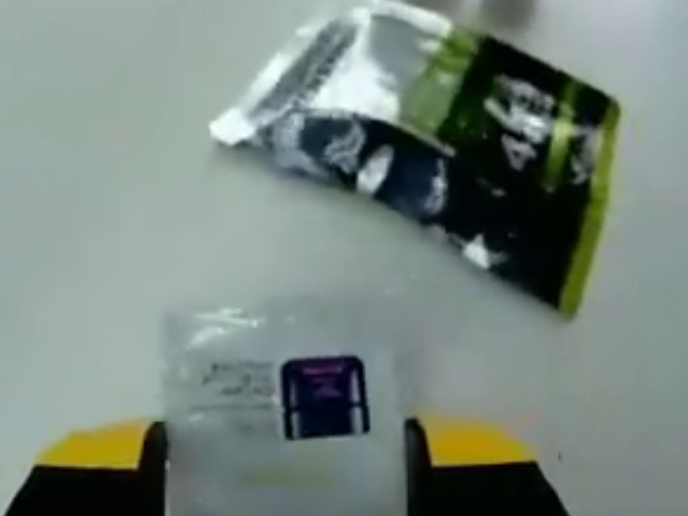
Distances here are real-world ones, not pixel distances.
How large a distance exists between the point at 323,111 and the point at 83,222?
0.350 feet

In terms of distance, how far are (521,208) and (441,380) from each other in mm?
73

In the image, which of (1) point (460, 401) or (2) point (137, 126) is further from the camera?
(2) point (137, 126)

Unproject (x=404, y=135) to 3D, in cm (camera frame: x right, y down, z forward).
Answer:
(2.5, -4.8, 19.5)

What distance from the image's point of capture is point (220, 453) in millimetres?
117

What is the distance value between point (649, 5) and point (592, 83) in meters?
0.12

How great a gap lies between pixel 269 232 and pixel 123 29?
0.467 ft

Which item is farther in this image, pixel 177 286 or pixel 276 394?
pixel 177 286

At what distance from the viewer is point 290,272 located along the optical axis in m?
0.17

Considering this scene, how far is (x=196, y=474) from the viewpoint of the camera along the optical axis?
11.5cm

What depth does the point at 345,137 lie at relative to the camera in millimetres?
193

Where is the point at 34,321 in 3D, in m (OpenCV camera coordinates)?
(-0.112, 0.026, 0.157)

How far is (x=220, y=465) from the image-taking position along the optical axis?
0.381 feet

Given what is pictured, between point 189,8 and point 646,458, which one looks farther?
point 189,8

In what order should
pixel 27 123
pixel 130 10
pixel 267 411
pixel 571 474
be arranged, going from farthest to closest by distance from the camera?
1. pixel 130 10
2. pixel 27 123
3. pixel 571 474
4. pixel 267 411

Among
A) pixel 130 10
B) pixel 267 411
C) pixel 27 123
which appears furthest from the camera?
pixel 130 10

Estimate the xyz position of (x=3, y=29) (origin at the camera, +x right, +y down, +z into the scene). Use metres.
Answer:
(-0.196, -0.132, 0.219)

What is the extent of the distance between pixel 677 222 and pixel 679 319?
47 millimetres

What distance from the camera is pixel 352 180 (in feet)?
0.61

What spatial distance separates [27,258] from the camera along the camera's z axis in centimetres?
16.7

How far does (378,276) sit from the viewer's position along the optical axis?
17.5cm

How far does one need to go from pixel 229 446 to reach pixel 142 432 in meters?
0.03

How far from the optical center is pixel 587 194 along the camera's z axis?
0.631 feet
